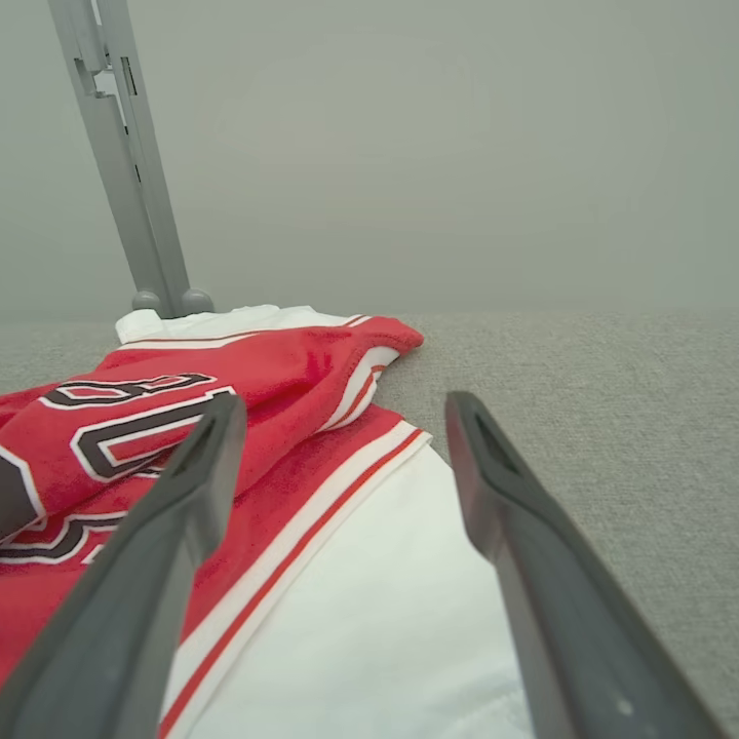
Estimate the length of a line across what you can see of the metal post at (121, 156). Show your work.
Actual size ≈ 7.5 cm
Edges: (96, 164), (158, 147)
Size in the image = √((158 - 96)² + (164 - 147)²) = 64 px
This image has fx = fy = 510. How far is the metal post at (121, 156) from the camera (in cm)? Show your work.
Depth = focal length · actual size / size in the image = 510 · 7.5 / 64 = 59.8 cm
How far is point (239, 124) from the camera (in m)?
0.536
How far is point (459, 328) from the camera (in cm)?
32.5
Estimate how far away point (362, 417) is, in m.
0.232
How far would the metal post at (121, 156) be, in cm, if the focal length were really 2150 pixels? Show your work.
Depth = focal length · actual size / size in the image = 2150 · 7.5 / 64 = 252.0 cm
